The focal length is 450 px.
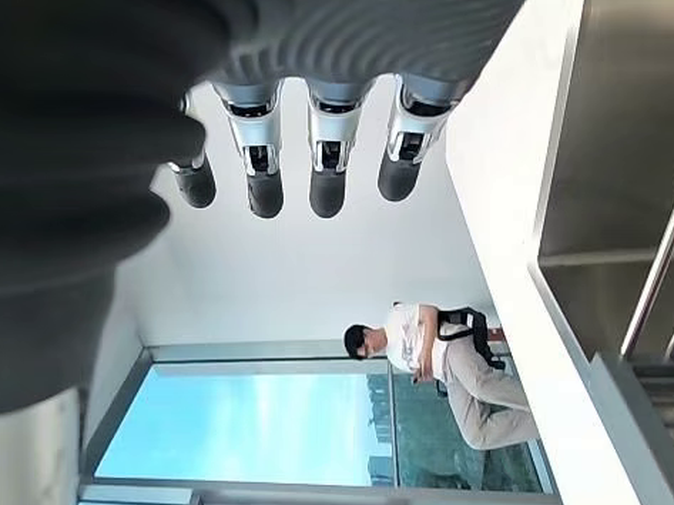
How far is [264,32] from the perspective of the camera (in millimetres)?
77

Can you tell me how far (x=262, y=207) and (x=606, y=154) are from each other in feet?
1.189

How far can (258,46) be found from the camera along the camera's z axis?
0.276ft

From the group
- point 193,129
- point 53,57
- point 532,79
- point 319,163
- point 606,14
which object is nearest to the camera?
point 53,57

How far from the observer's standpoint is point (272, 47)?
90 mm

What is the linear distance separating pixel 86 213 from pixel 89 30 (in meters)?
0.023

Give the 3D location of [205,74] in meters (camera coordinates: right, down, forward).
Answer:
(-0.021, -0.028, 0.070)

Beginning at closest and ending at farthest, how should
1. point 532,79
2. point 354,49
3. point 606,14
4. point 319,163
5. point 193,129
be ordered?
1. point 193,129
2. point 354,49
3. point 319,163
4. point 606,14
5. point 532,79

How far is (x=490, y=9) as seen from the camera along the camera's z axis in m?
0.089

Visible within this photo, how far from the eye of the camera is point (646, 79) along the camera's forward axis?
376mm

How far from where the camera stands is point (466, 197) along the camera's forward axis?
0.843 metres

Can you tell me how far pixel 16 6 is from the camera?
1.71 inches

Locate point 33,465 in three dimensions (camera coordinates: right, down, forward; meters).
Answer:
(-0.044, 0.031, 0.059)

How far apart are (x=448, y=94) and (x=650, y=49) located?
340 millimetres

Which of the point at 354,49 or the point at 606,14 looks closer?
the point at 354,49

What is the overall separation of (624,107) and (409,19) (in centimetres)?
38.2

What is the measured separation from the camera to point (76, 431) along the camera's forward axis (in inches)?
2.66

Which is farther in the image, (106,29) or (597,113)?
(597,113)

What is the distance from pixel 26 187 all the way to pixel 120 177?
0.012 meters

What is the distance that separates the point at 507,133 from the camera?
613 mm

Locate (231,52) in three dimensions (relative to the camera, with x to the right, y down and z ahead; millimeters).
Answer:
(-19, -35, 78)
